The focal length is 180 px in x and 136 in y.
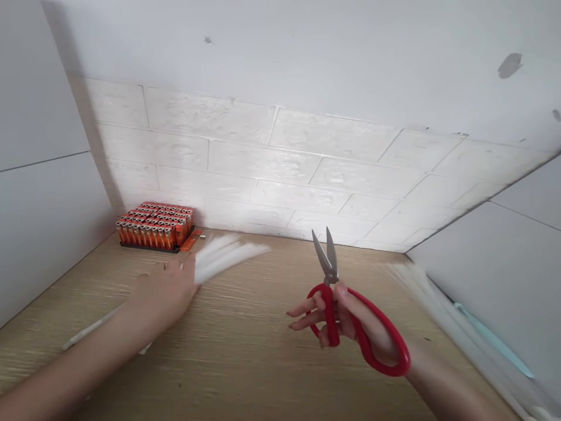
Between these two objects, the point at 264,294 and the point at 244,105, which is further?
the point at 264,294

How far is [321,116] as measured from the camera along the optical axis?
0.983ft

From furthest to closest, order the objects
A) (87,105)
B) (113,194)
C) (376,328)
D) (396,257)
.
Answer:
(396,257)
(113,194)
(87,105)
(376,328)

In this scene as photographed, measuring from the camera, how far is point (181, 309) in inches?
7.82

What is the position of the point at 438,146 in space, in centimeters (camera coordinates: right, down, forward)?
(25.9, -14.1, 36.0)

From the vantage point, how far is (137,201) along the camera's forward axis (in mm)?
376

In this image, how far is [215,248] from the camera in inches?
14.39

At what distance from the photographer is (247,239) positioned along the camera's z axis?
17.12 inches

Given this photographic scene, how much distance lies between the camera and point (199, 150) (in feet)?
1.023

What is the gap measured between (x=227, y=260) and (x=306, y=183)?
0.259 meters

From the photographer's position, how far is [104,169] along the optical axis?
12.48 inches

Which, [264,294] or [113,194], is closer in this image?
[264,294]

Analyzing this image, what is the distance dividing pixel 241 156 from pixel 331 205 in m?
0.235

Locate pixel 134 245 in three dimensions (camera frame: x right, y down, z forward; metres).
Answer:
(-0.296, 0.095, 0.329)

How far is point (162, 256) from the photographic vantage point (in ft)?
1.082

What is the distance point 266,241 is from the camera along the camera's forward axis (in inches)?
17.54

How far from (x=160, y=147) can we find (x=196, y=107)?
0.357 ft

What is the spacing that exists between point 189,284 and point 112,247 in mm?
236

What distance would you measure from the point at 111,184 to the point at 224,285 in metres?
0.370

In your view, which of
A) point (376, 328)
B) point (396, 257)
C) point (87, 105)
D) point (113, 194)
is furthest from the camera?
point (396, 257)

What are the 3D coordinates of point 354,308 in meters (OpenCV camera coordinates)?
(0.074, 0.135, 0.208)

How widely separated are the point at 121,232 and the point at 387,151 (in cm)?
52.1

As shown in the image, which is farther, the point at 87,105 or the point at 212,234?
the point at 212,234
